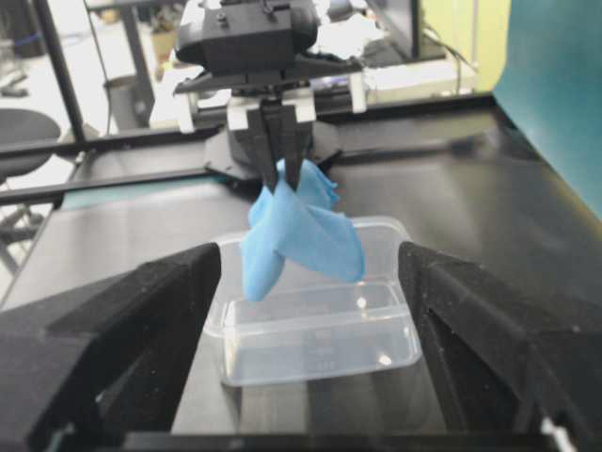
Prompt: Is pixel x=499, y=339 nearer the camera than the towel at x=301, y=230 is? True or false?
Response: True

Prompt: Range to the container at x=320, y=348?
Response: 48.5 cm

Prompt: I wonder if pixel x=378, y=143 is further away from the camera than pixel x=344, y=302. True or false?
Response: True

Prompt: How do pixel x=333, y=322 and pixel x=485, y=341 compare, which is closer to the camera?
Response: Pixel x=485, y=341

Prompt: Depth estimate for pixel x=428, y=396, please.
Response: 47.2 cm

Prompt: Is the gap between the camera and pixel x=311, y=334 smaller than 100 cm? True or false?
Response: True

